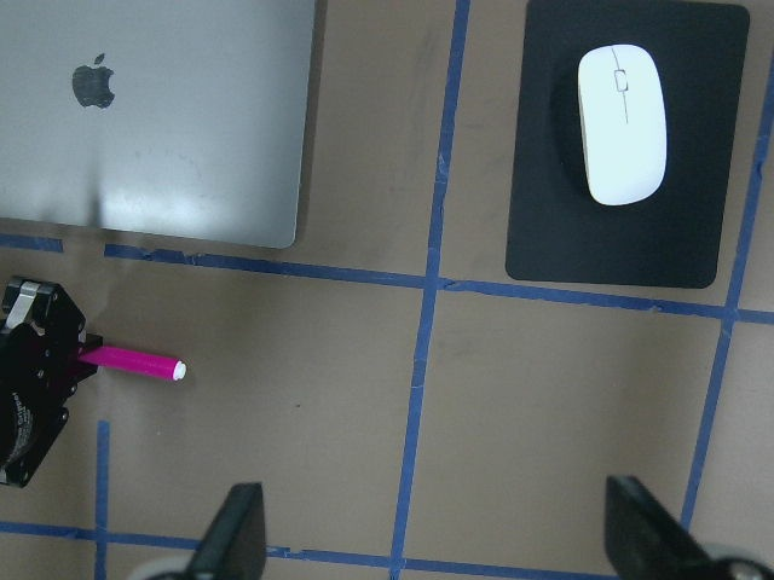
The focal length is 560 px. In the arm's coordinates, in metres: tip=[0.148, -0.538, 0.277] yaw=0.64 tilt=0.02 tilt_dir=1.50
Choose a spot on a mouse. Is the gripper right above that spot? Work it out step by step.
Mouse: at (619, 83)
Where the gripper would land: (400, 330)
Error right in the picture ~ 0.157 m
Error up in the picture ~ 0.175 m
Picture right, in the arm's axes = (cos(yaw), sin(yaw)) = (cos(0.64), sin(0.64)) = (0.802, 0.597)
Picture up, in the arm's axes = (-sin(yaw), cos(yaw)) = (-0.597, 0.802)
Move = error right * picture right + error up * picture up = 0.157 * (0.802, 0.597) + 0.175 * (-0.597, 0.802) = (0.021, 0.234) m
New position = tip + move = (0.148, -0.538) + (0.021, 0.234) = (0.169, -0.304) m
Distance to move = sqrt(0.021**2 + 0.234**2) = 0.235 m
Lined up (within 0.02 m)? 0.235 >= 0.02, so no
